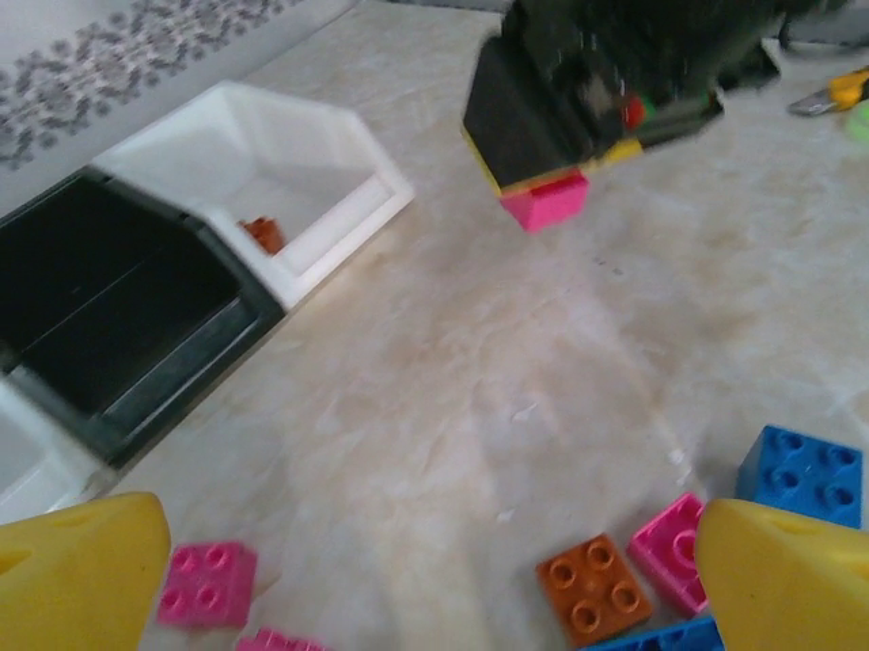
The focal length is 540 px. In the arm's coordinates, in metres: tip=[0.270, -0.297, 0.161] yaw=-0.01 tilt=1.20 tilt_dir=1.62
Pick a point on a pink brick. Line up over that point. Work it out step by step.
Pink brick: at (661, 545)
Where the gripper would land: below the image
Gap right in the image: about 0.072 m
Gap up in the image: about 0.039 m
Image right, in the arm's axes = (cos(yaw), sin(yaw)) = (cos(-0.01), sin(-0.01)) = (1.000, -0.010)
Image up, in the arm's axes = (-sin(yaw), cos(yaw)) = (0.010, 1.000)
Move = gap right * image right + gap up * image up = 0.072 * (1.000, -0.010) + 0.039 * (0.010, 1.000) = (0.072, 0.038) m
Target = tip + move = (0.270, -0.297) + (0.072, 0.038) = (0.342, -0.259) m
Length of the move = sqrt(0.072^2 + 0.038^2) = 0.081 m
Already lined up (within 0.02 m)? 0.081 >= 0.02, so no
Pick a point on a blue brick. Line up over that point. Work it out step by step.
Blue brick: at (792, 471)
Where the gripper would land: below the image
Gap right in the image: about 0.116 m
Gap up in the image: about 0.053 m
Image right, in the arm's axes = (cos(yaw), sin(yaw)) = (cos(-0.01), sin(-0.01)) = (1.000, -0.010)
Image up, in the arm's axes = (-sin(yaw), cos(yaw)) = (0.010, 1.000)
Move = gap right * image right + gap up * image up = 0.116 * (1.000, -0.010) + 0.053 * (0.010, 1.000) = (0.117, 0.052) m
Target = tip + move = (0.270, -0.297) + (0.117, 0.052) = (0.387, -0.245) m
Length of the move = sqrt(0.117^2 + 0.052^2) = 0.128 m
Already lined up (within 0.02 m)? 0.128 >= 0.02, so no
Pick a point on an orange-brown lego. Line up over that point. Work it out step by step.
Orange-brown lego: at (592, 590)
Where the gripper would land: below the image
Gap right in the image: about 0.043 m
Gap up in the image: about 0.023 m
Image right, in the arm's axes = (cos(yaw), sin(yaw)) = (cos(-0.01), sin(-0.01)) = (1.000, -0.010)
Image up, in the arm's axes = (-sin(yaw), cos(yaw)) = (0.010, 1.000)
Move = gap right * image right + gap up * image up = 0.043 * (1.000, -0.010) + 0.023 * (0.010, 1.000) = (0.043, 0.023) m
Target = tip + move = (0.270, -0.297) + (0.043, 0.023) = (0.313, -0.274) m
Length of the move = sqrt(0.043^2 + 0.023^2) = 0.049 m
Already lined up (within 0.02 m)? 0.049 >= 0.02, so no
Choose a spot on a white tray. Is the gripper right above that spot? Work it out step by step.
White tray: at (242, 155)
Where the gripper would land: below the image
Gap right in the image: about -0.173 m
Gap up in the image: about 0.365 m
Image right, in the arm's axes = (cos(yaw), sin(yaw)) = (cos(-0.01), sin(-0.01)) = (1.000, -0.010)
Image up, in the arm's axes = (-sin(yaw), cos(yaw)) = (0.010, 1.000)
Move = gap right * image right + gap up * image up = -0.173 * (1.000, -0.010) + 0.365 * (0.010, 1.000) = (-0.169, 0.367) m
Target = tip + move = (0.270, -0.297) + (-0.169, 0.367) = (0.101, 0.070) m
Length of the move = sqrt((-0.169)^2 + 0.367^2) = 0.404 m
Lined up (within 0.02 m)? 0.404 >= 0.02, so no
